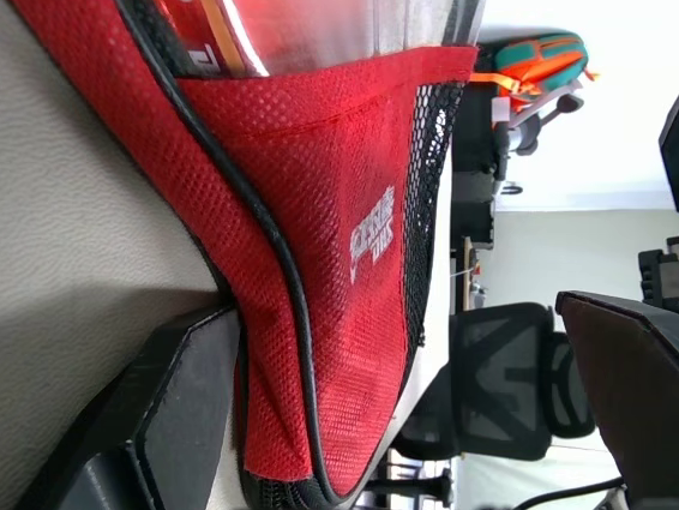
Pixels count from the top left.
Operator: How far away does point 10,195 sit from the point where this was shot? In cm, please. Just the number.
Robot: 6.4
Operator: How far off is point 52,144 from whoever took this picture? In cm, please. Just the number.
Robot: 6.8
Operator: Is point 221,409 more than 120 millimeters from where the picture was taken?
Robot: No.
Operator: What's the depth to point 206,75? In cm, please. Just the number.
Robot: 7.9
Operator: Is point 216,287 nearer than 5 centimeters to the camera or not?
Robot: No.
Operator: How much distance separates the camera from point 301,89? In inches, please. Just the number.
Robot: 2.9
